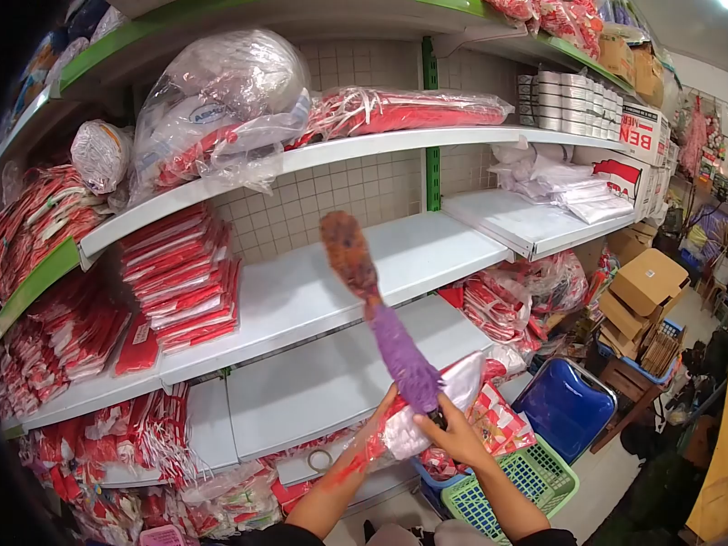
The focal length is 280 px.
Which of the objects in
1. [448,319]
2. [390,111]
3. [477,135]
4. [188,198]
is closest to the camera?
[188,198]

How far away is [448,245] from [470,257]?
71 mm

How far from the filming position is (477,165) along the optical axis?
3.059ft

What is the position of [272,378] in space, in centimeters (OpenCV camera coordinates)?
(-31.1, 34.3, 84.8)

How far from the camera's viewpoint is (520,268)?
1.015 meters

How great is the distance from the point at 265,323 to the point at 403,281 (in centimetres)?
30.3

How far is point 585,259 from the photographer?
117.6 cm

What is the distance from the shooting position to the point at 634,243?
106.5 cm

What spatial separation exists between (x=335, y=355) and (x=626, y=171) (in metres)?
1.567

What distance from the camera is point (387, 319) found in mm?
410

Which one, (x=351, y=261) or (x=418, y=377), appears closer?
(x=418, y=377)

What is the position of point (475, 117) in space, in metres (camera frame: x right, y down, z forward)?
(0.242, -0.358, 0.529)

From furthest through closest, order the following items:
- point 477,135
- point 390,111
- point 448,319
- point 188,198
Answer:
1. point 448,319
2. point 477,135
3. point 390,111
4. point 188,198

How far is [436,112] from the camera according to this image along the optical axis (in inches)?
18.46

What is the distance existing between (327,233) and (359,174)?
409 millimetres

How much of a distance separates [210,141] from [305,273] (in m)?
0.435

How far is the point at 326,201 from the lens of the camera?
31.58 inches

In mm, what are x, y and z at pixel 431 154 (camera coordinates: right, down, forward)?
(209, -384, 827)

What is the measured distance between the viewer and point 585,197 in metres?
0.815

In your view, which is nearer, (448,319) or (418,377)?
(418,377)

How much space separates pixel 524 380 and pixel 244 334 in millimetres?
1474

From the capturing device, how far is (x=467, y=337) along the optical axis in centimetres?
86.6

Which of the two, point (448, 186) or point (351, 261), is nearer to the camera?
point (351, 261)
